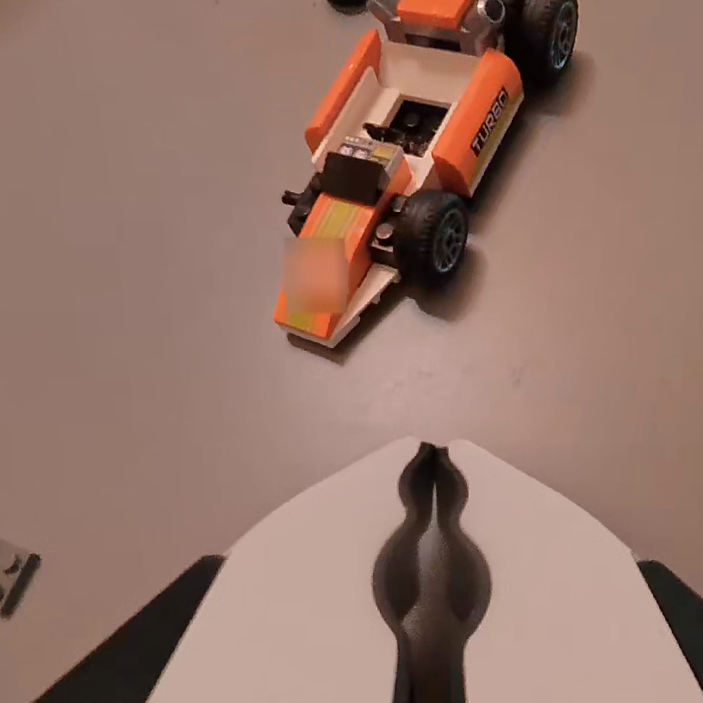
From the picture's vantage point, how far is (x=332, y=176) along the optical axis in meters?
0.18

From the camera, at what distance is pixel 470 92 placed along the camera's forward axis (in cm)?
18.1

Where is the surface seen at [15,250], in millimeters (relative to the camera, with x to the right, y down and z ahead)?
(-98, -26, 232)

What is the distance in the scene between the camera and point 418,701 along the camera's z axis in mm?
134

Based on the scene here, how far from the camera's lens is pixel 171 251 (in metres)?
0.21

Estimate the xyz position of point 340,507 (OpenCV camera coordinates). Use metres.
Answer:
(-0.001, 0.024, 0.103)

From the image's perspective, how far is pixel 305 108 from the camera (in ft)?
0.73

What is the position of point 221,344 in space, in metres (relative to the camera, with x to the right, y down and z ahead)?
(-0.033, 0.001, 0.194)

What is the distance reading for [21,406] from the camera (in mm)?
204

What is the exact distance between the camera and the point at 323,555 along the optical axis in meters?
0.09

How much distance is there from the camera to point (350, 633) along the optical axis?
7.8cm

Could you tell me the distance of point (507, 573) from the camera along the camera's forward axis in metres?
0.09
